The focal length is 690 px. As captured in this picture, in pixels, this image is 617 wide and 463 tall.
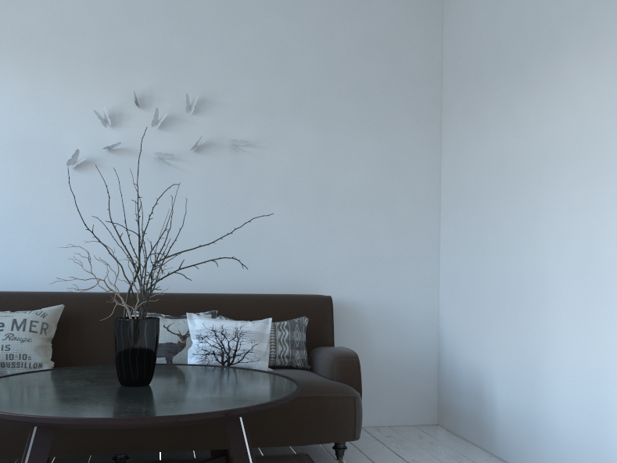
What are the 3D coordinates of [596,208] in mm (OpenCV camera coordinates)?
(1215, -98, 2890)

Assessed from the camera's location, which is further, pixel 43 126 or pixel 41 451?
pixel 43 126

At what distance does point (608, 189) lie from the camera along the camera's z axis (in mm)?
2819

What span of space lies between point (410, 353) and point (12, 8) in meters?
3.11

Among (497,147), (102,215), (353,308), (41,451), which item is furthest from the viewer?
(353,308)

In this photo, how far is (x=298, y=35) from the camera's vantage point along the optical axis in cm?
436

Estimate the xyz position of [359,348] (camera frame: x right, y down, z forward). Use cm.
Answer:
(32, 74, 433)

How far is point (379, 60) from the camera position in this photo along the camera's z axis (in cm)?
447

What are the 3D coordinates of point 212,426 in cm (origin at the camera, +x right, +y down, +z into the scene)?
(-44, 89, 314)

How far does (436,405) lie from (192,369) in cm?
186

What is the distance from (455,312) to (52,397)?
2503 mm

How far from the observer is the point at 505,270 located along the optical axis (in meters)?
3.63

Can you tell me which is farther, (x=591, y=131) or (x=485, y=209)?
(x=485, y=209)

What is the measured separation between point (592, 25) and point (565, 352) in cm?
143

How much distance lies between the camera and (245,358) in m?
3.57

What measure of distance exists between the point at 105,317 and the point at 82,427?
1.64m

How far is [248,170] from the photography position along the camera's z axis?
4242 mm

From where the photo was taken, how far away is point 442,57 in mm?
4562

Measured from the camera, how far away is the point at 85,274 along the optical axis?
4.01 metres

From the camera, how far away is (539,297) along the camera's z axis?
10.8 feet

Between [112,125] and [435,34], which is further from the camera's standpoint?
[435,34]

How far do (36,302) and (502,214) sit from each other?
252 centimetres

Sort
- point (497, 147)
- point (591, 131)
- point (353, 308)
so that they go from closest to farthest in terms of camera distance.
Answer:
point (591, 131), point (497, 147), point (353, 308)
